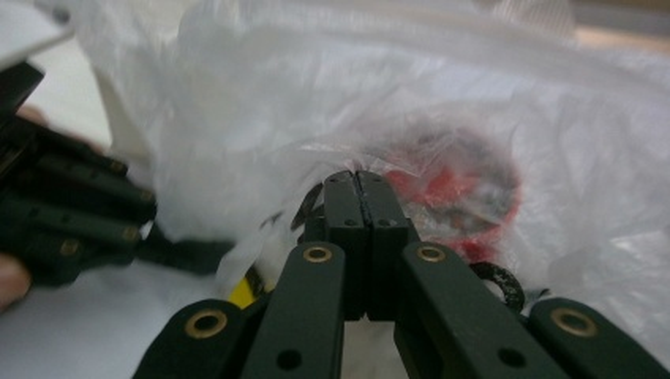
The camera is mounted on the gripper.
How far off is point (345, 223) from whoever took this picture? 8.4 centimetres
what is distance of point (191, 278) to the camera 18.7 centimetres
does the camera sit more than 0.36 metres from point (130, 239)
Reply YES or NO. NO
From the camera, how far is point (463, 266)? 6.8 centimetres
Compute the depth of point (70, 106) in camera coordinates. 30.8 centimetres
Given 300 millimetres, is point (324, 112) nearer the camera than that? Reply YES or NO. YES
